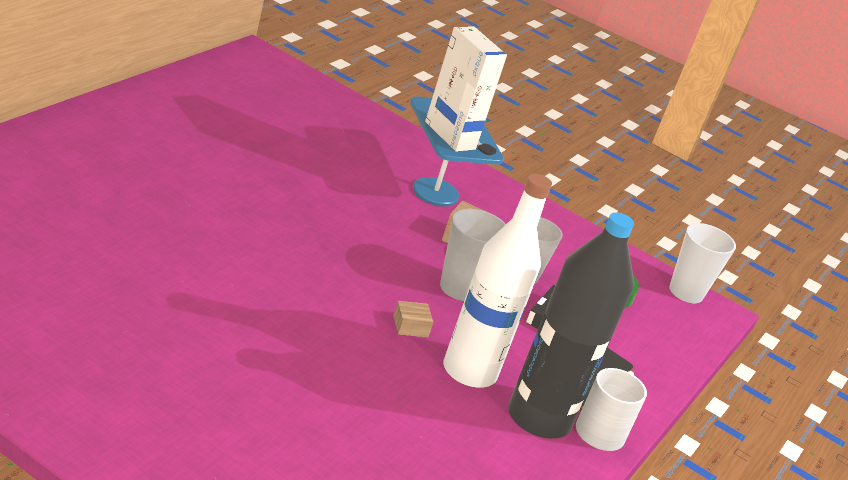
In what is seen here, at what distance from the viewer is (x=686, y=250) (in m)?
1.98

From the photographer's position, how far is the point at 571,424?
1.67 metres

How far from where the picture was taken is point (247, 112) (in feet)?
7.03

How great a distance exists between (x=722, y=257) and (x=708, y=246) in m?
0.07

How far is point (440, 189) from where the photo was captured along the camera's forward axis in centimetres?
208.7

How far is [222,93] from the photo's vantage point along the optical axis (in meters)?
2.17

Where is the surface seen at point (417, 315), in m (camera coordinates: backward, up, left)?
(-1.757, -0.102, 0.009)

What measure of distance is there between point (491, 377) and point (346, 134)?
2.051 feet

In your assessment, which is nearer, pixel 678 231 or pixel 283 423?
pixel 283 423

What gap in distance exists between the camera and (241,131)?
2088 mm

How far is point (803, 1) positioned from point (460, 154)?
271.1 cm

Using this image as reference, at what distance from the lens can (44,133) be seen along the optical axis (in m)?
1.93

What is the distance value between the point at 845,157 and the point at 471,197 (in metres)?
2.54

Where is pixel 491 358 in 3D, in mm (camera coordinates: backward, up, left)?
(-1680, -153, -87)

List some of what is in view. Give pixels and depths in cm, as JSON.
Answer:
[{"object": "bottle", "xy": [574, 332], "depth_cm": 156.8}, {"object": "cup", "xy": [466, 249], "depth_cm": 180.4}]

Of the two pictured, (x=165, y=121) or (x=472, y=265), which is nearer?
(x=472, y=265)

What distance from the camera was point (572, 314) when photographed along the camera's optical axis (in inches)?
61.36

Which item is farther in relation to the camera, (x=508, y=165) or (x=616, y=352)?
(x=508, y=165)
